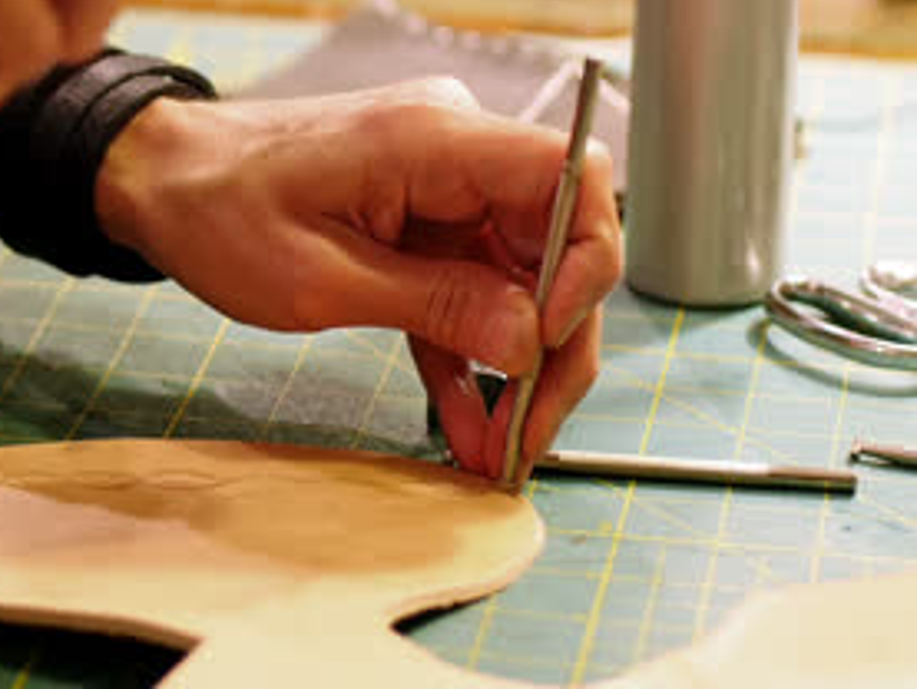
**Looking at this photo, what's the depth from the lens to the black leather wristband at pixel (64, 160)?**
Looks like 72.9cm.

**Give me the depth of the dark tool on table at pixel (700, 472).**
Looks like 68.6cm.

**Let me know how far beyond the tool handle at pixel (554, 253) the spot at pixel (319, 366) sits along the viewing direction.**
I'd say 9.9cm.

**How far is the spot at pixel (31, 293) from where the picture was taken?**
Estimated at 80.9cm.

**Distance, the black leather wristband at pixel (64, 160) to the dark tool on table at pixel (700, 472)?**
19.8cm

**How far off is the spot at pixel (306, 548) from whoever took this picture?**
65.3cm or so.

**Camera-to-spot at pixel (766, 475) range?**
I'd say 68.1cm.

